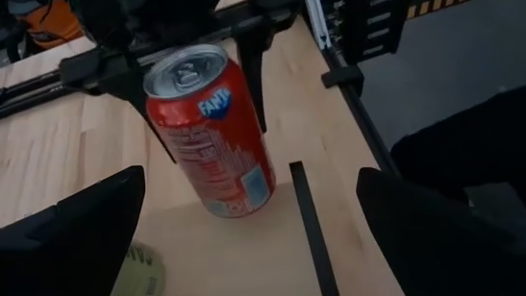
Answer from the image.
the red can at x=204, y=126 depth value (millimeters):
183
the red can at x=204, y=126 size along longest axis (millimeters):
132
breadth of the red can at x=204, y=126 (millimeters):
61
